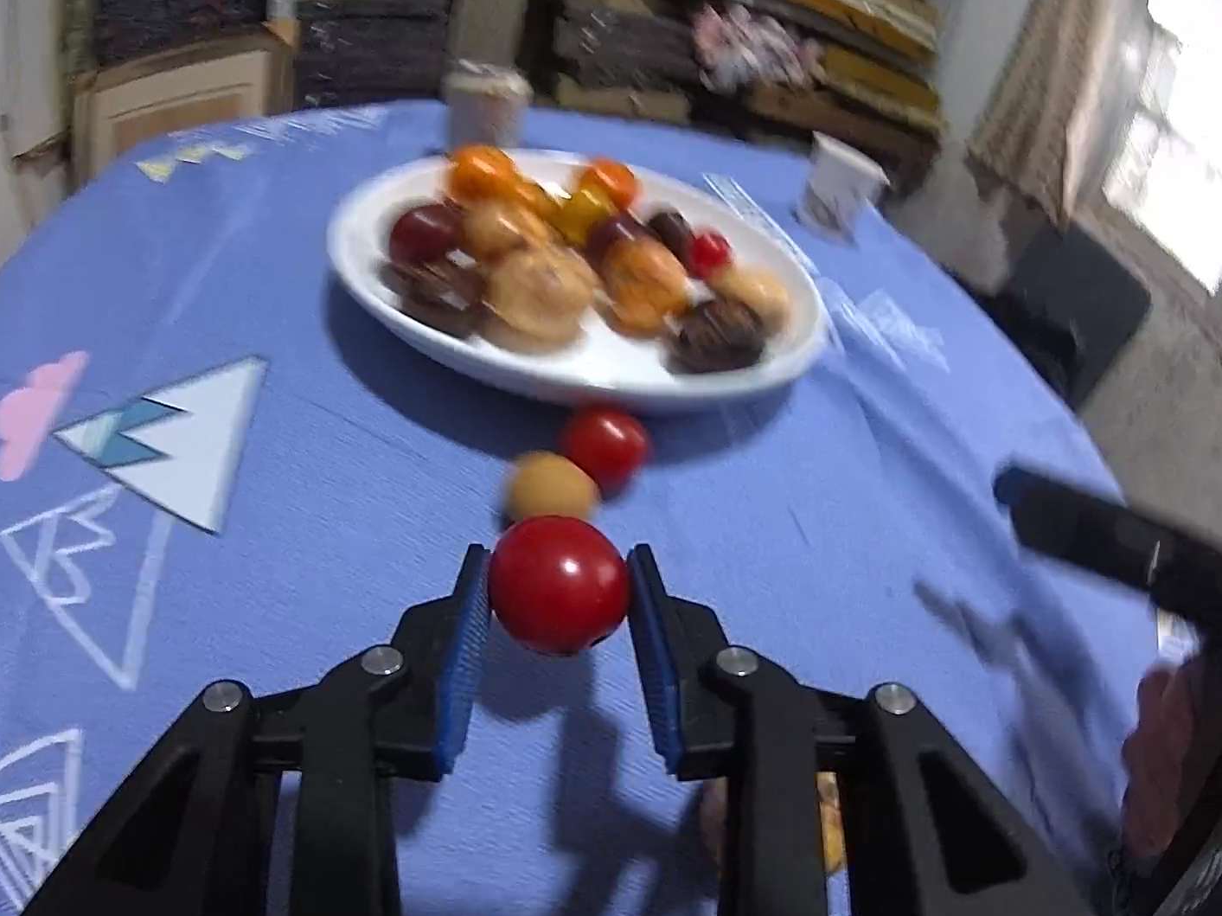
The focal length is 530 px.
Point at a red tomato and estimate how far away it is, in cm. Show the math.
Pixel: (557, 580)
Endpoints: (517, 524), (595, 642)
Size in the image = sqrt((595 - 517)^2 + (642 - 524)^2) = 141 px
Real size: about 3.1 cm
Distance from the camera = focal length * real size / size in the image = 530 * 3.1 / 141 = 11.7 cm
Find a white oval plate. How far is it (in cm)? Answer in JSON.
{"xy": [370, 214], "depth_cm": 26.1}
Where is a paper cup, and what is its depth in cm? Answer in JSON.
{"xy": [846, 182], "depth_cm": 39.3}
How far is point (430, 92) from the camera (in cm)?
113.5
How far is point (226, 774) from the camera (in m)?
0.049
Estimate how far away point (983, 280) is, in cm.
119.4
